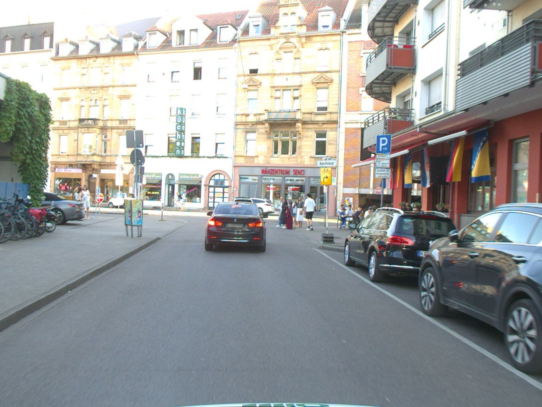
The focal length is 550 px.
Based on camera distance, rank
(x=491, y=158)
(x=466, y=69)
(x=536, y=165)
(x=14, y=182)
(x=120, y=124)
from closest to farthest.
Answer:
(x=536, y=165) < (x=466, y=69) < (x=491, y=158) < (x=14, y=182) < (x=120, y=124)

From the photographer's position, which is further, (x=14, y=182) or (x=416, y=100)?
(x=416, y=100)

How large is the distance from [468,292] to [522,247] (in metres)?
1.23

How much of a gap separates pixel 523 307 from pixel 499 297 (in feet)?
2.29

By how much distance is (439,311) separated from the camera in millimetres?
7958

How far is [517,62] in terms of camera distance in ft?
40.8

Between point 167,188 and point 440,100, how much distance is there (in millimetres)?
41107

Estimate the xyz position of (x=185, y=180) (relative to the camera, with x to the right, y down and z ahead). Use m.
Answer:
(-9.04, -2.27, 57.21)

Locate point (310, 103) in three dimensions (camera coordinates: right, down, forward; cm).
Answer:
(378, -919, 5282)

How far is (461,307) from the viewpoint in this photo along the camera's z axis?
734 cm

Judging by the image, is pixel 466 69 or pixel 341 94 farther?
pixel 341 94

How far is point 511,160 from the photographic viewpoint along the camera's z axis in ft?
51.2

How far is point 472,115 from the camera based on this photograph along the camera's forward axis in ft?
53.4

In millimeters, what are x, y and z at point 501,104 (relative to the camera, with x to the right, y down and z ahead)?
(6022, -2451, 14450)

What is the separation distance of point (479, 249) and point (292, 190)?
1838 inches

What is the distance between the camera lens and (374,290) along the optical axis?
32.9ft

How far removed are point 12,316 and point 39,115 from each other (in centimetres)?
1530

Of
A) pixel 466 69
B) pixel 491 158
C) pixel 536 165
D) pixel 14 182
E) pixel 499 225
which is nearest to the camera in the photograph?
pixel 499 225

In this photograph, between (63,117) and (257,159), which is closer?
(257,159)

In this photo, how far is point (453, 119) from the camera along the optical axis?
55.7 ft

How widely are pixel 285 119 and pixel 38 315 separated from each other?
46.8 metres

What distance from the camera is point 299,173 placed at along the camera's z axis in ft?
174

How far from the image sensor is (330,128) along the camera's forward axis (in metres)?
52.1
